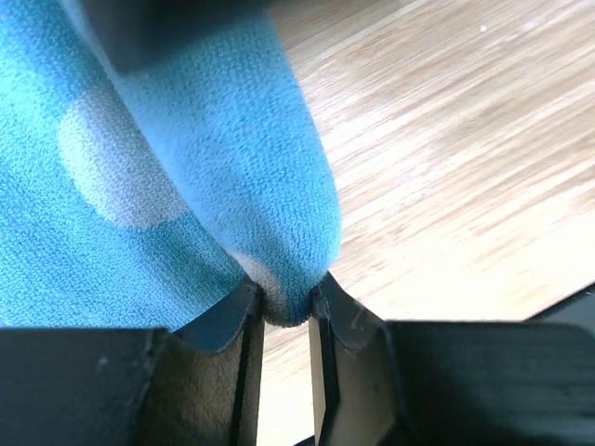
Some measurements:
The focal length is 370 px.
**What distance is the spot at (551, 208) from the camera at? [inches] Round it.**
The depth is 7 in.

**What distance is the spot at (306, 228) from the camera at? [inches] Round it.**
The depth is 4 in.

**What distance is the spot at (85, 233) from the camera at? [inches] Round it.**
The depth is 5 in.

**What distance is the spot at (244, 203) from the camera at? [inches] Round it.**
The depth is 4 in.

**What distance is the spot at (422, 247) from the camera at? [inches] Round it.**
The depth is 7 in.

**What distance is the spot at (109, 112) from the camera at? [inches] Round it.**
The depth is 5 in.

